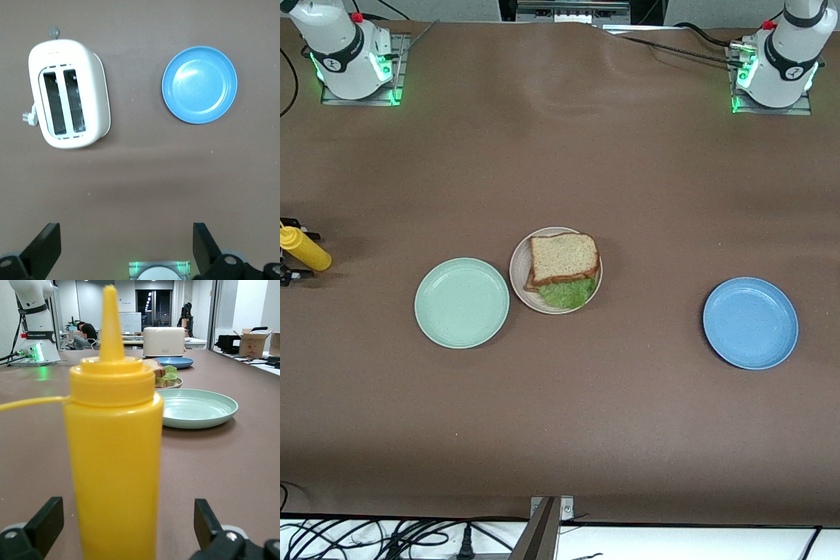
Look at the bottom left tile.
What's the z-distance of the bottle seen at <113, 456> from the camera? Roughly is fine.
9cm
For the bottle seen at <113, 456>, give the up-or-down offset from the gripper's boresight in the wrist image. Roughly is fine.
Up: 5cm
